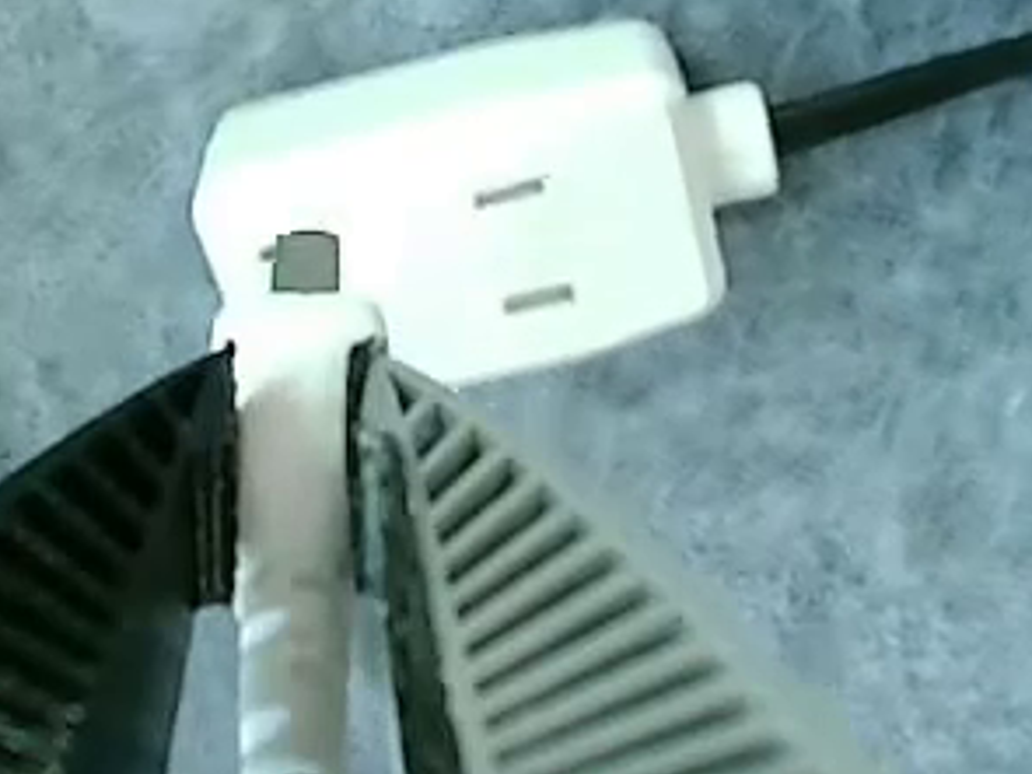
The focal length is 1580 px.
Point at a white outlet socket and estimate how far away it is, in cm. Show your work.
Pixel: (460, 211)
Opposite edges: (216, 280), (769, 141)
Size in pixels = sqrt((769 - 216)^2 + (280 - 141)^2) = 570 px
Actual size ≈ 5.7 cm
Depth = focal length * actual size / size in pixels = 1580 * 5.7 / 570 = 15.8 cm
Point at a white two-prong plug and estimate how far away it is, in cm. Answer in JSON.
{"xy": [292, 565], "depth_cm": 13.1}
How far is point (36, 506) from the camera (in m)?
0.109
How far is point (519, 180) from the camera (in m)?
0.152
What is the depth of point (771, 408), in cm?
17.9
